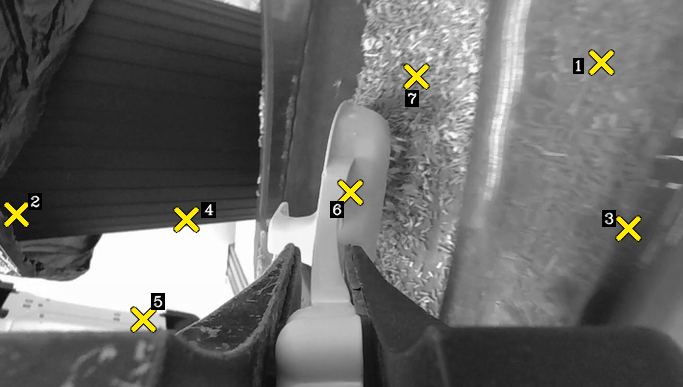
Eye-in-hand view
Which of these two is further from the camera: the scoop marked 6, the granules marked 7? The granules.
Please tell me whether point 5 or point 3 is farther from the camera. Point 5.
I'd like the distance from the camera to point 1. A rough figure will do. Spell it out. Fourteen centimetres.
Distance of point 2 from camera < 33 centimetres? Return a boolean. True
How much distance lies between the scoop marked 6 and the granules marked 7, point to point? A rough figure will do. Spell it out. Ten centimetres.
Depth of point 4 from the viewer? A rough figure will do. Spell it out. Thirty centimetres.
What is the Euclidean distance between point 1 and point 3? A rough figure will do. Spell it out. Six centimetres.
